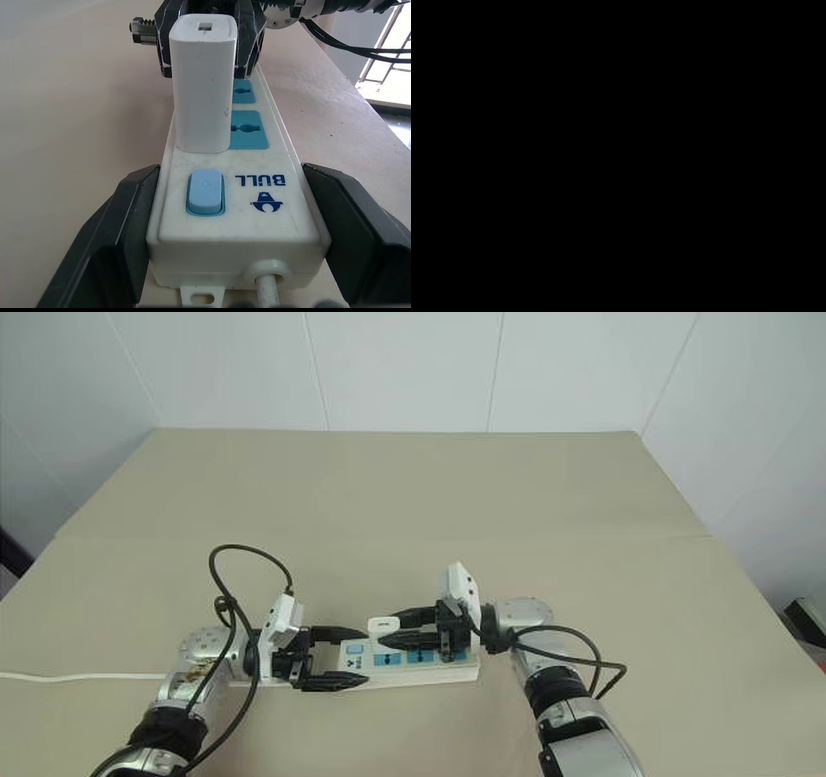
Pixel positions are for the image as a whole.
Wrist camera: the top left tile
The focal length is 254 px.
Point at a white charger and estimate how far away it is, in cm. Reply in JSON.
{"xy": [204, 83], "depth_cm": 8.7}
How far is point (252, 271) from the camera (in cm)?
7.9
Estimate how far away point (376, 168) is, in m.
0.16
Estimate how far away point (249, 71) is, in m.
0.11
